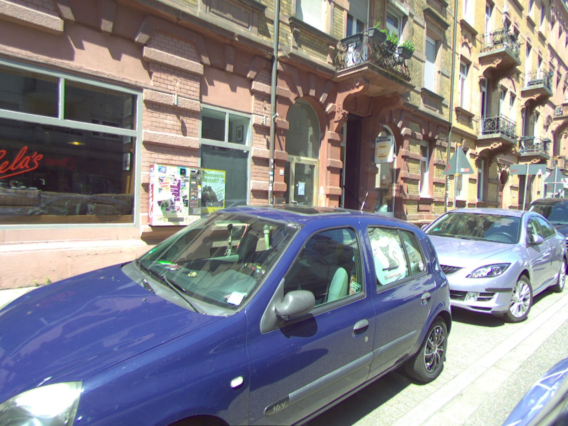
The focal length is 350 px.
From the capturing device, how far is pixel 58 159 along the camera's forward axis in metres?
9.68

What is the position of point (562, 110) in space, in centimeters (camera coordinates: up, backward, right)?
(696, -2612, 1967)

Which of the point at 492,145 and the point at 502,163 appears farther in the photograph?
the point at 502,163

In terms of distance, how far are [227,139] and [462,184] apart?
39.3 ft

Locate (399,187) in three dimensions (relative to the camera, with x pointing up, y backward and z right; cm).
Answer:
(81, -1176, 376)

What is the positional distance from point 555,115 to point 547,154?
22.8ft

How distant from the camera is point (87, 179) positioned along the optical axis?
7.55 meters

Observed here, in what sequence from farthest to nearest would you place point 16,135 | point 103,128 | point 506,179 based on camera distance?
point 506,179
point 16,135
point 103,128

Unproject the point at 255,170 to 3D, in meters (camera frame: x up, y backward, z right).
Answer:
(0.90, -7.67, -0.64)

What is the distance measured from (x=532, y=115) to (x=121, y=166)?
24.4m

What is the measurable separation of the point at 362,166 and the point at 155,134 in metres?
6.20

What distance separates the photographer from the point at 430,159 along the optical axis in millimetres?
13691

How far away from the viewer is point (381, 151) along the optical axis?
1006 centimetres

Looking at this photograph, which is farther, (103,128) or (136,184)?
(136,184)

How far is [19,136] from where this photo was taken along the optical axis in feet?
29.3

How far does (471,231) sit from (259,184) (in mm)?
4219

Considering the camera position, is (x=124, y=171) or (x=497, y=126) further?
(x=497, y=126)

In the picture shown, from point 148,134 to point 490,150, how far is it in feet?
54.6

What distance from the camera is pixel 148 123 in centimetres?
600

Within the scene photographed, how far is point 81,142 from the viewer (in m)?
10.0

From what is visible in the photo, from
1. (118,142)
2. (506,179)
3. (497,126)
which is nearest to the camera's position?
(118,142)

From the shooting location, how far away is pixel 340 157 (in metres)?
10.8

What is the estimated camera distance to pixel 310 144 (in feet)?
31.4
